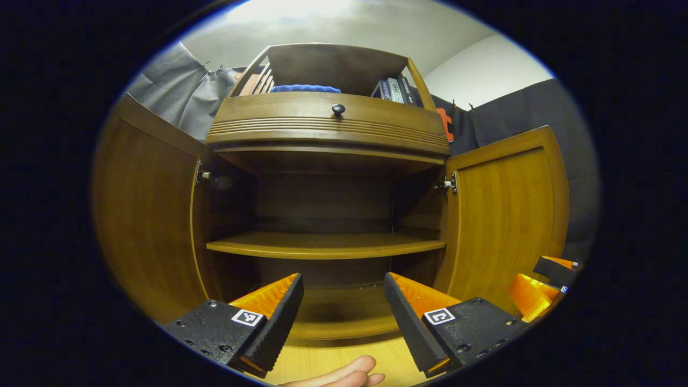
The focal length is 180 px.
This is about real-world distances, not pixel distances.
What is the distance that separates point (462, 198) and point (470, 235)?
0.280ft

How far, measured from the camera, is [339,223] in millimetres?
609

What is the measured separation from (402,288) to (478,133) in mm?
1100

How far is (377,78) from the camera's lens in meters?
0.554

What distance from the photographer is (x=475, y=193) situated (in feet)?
0.823

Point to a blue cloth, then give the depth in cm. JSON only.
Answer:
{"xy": [305, 88], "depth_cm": 31.8}

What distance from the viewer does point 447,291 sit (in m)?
0.269

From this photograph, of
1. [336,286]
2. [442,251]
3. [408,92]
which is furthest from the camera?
[336,286]

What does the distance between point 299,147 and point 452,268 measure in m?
0.405

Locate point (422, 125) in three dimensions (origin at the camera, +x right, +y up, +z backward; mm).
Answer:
(171, 172, -314)

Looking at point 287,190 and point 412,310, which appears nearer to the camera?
point 412,310

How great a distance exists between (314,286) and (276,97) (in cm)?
68.5

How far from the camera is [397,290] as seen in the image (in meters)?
0.107

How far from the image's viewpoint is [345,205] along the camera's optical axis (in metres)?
0.610

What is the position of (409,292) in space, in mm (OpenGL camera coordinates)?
(50, -82, -102)

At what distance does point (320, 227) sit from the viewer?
60.1cm

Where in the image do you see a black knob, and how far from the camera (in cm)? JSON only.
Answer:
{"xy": [338, 109], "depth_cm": 27.7}

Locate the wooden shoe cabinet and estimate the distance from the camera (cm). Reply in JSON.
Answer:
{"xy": [328, 134], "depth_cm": 27.7}

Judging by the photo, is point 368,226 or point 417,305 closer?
point 417,305

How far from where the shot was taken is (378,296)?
1.633ft
